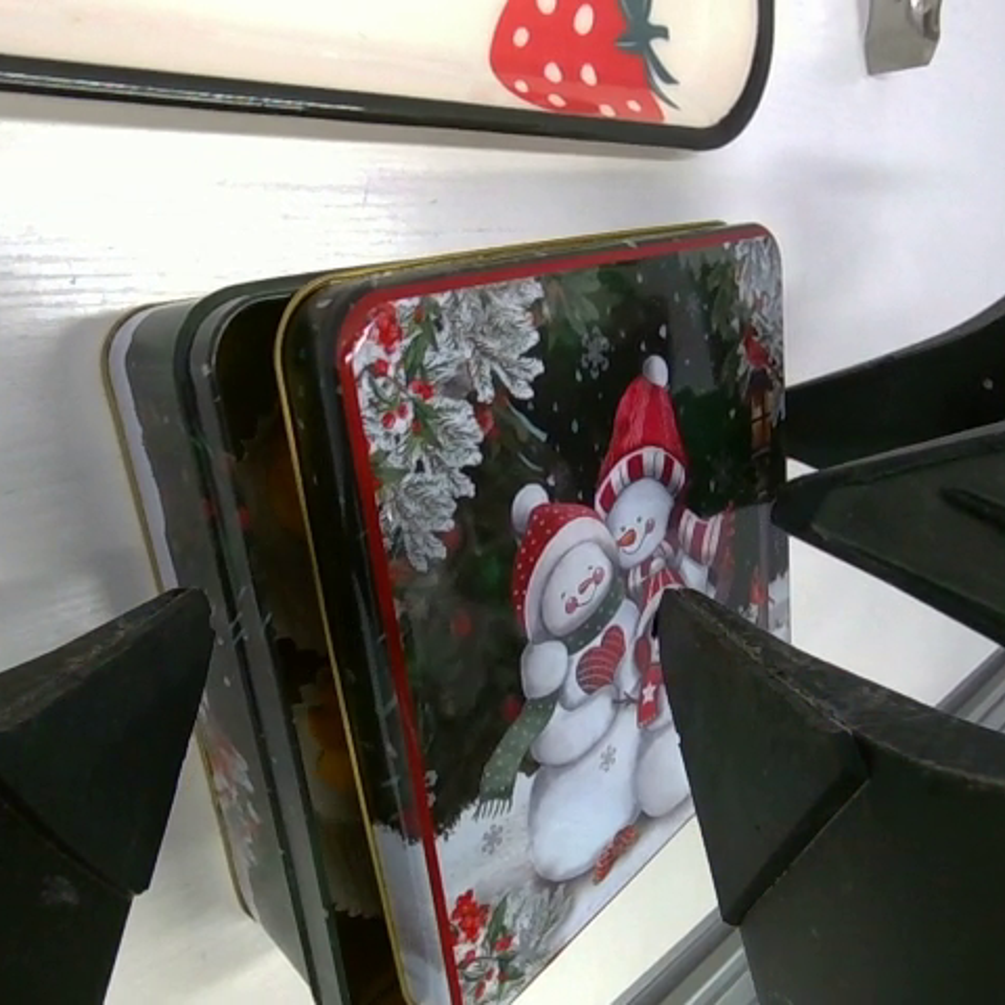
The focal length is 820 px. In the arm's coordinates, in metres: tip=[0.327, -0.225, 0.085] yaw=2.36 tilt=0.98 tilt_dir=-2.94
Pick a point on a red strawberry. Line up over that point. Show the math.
Red strawberry: pixel (576, 57)
Spot straight below the gripper: (422, 600)
Error right in the picture ≈ 0.108 m
Error up in the picture ≈ 0.142 m
Picture right, in the arm's axes = (cos(yaw), sin(yaw)) = (cos(2.36), sin(2.36)) = (-0.710, 0.704)
Picture up, in the arm's axes = (-sin(yaw), cos(yaw)) = (-0.704, -0.710)
Move = error right · picture right + error up · picture up = 0.108 · (-0.710, 0.704) + 0.142 · (-0.704, -0.710) = (-0.177, -0.025) m
Target = tip + move = (0.327, -0.225) + (-0.177, -0.025) = (0.150, -0.250) m
Length of the move = √((-0.177)² + (-0.025)²) = 0.179 m
Lined up before the move (within 0.02 m)? 0.179 ≥ 0.02, so no
